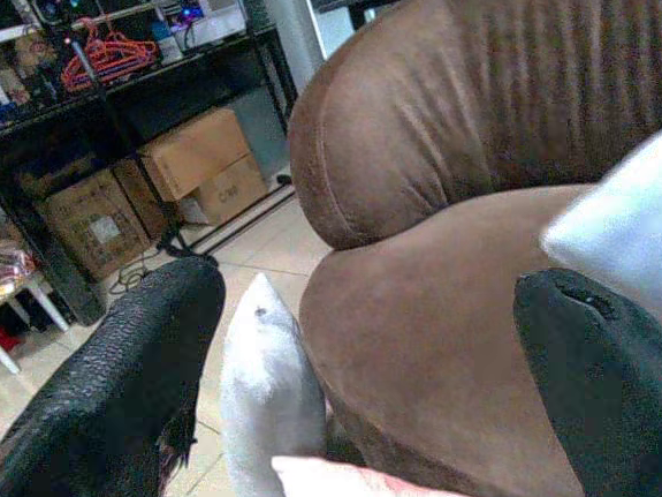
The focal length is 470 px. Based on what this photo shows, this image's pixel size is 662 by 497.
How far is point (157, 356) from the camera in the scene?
6.9cm

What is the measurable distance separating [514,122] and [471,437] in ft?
1.674

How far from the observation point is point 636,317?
7.1cm

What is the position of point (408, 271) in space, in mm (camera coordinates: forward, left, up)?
(621, -102, -31)

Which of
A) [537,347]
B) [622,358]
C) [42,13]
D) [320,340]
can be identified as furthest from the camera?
[42,13]

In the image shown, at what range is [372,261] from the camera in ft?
2.284

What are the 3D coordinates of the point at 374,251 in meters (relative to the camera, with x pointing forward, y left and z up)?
(0.726, -0.068, -0.006)

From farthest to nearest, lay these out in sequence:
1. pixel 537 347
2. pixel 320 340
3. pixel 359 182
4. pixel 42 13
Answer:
pixel 42 13, pixel 359 182, pixel 320 340, pixel 537 347

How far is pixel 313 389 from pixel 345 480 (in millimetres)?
213

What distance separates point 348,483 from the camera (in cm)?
44.3

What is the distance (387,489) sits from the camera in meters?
0.434

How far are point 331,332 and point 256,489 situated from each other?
0.944 feet

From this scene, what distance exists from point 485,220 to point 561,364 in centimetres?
64.2

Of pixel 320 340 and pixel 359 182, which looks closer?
pixel 320 340

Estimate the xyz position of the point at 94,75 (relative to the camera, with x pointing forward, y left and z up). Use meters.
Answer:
(1.516, 0.772, 0.565)

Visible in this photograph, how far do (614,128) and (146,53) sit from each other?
4.598ft

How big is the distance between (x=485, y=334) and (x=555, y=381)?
42.0cm

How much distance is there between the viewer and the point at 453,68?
2.455ft

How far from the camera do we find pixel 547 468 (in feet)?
1.251

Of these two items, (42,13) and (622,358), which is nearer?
(622,358)

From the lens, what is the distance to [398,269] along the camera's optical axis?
0.638 metres

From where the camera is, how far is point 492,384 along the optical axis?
1.456ft

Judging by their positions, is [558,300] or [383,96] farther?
[383,96]
